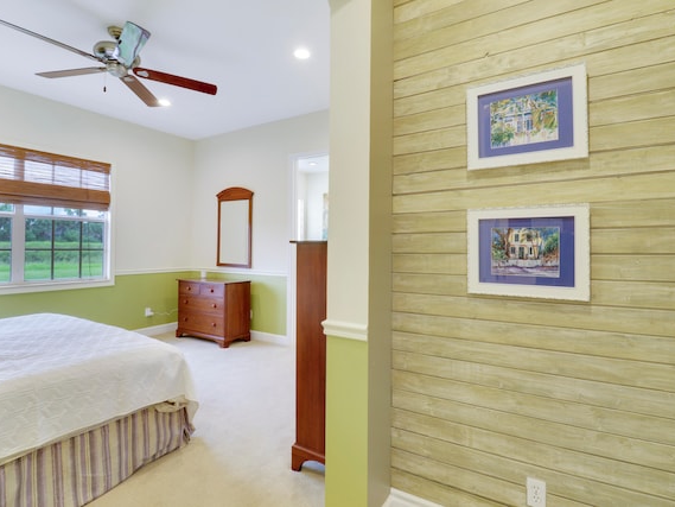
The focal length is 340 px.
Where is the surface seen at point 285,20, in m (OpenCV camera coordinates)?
(-0.38, -1.71, 2.51)

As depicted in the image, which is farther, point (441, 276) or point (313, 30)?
point (313, 30)

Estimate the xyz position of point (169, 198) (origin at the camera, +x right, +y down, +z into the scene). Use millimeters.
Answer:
(-2498, -812, 5132)

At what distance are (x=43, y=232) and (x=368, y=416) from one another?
440cm

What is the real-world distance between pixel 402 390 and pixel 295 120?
3.80m

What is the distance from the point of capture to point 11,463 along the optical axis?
156cm

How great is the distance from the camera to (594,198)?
123cm

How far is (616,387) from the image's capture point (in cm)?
119

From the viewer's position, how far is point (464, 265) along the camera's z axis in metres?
1.47

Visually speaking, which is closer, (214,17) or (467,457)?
(467,457)

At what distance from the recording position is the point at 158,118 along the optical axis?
176 inches

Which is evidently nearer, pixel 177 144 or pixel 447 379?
pixel 447 379

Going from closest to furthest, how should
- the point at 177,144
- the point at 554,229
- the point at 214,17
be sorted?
1. the point at 554,229
2. the point at 214,17
3. the point at 177,144

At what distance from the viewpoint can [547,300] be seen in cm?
131

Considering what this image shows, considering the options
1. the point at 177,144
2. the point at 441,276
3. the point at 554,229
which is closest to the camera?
the point at 554,229

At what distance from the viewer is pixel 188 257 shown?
5.44 m

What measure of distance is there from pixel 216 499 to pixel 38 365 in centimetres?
115

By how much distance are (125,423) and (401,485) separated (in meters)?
1.55

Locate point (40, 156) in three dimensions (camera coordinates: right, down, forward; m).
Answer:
(-3.29, -1.08, 3.88)

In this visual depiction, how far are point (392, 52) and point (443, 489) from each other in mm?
2047

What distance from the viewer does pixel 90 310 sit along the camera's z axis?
4287mm

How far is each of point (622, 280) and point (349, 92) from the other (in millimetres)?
1299

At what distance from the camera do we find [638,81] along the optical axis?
1.16 meters
